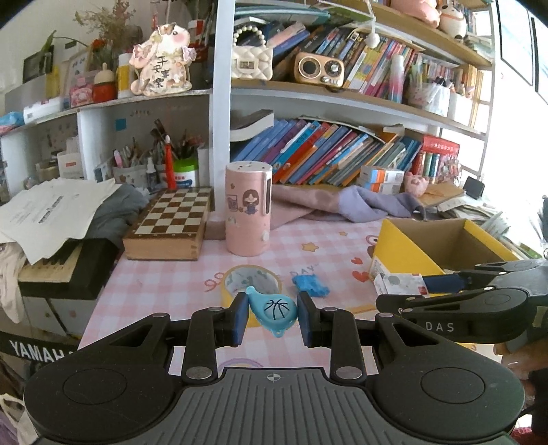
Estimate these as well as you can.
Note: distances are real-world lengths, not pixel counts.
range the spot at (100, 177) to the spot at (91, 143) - 11.3 cm
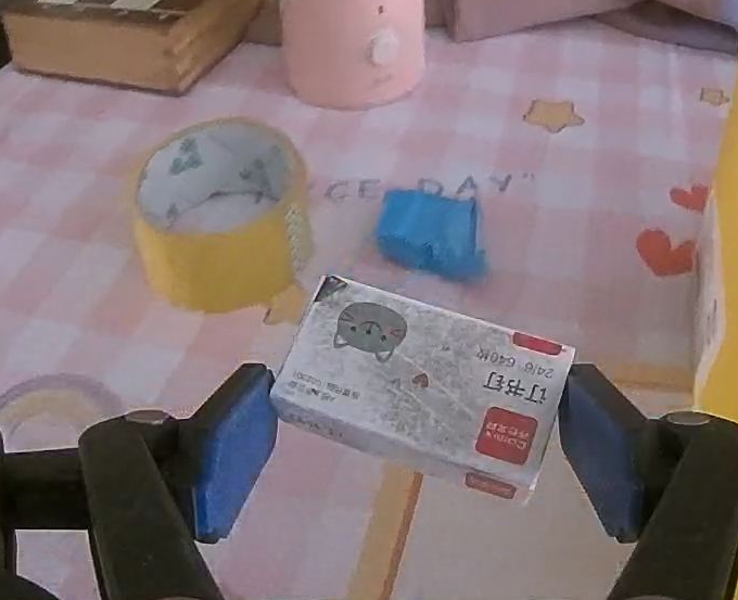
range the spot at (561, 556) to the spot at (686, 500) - 19.6 cm
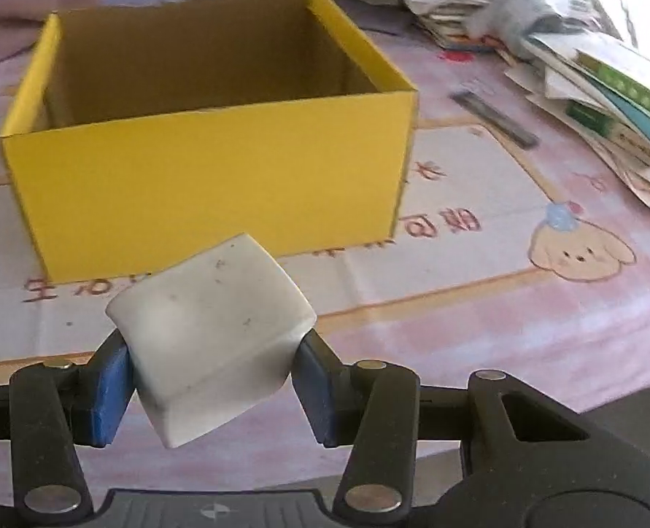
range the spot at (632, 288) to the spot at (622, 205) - 10.3 cm
